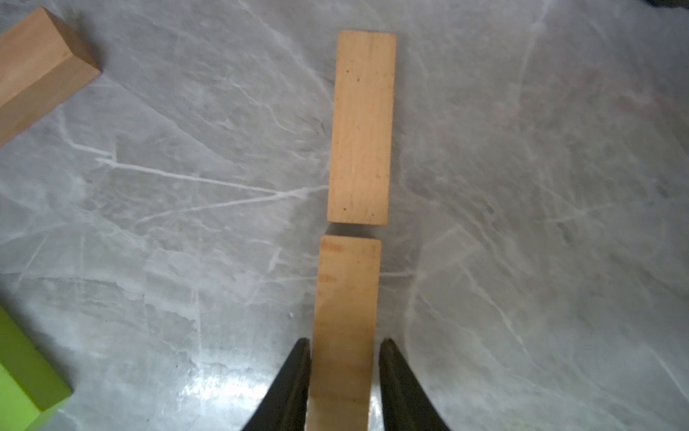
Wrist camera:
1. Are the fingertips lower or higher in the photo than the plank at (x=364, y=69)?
Lower.
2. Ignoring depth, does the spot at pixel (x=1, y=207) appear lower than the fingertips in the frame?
No.
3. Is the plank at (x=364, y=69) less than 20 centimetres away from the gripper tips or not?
Yes.
